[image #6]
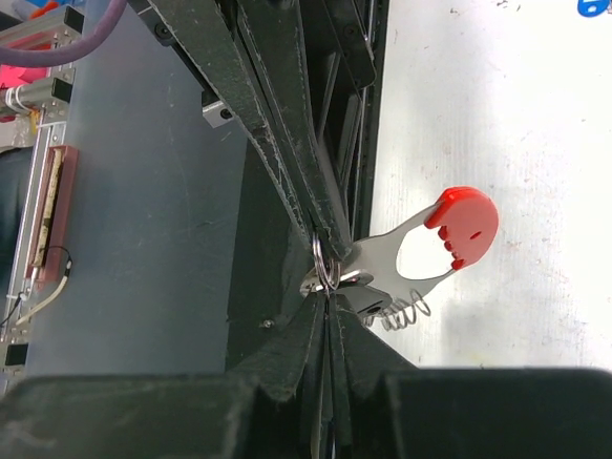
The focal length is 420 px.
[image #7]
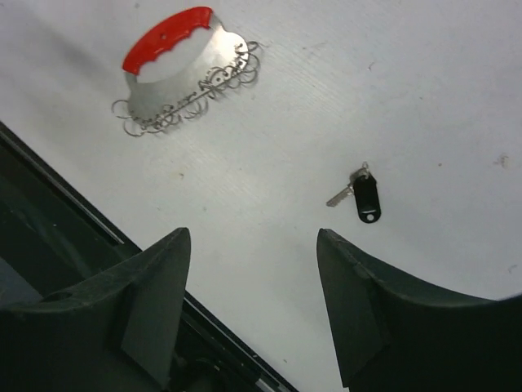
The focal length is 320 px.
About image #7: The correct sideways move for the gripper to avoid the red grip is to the right.
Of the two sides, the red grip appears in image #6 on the right.
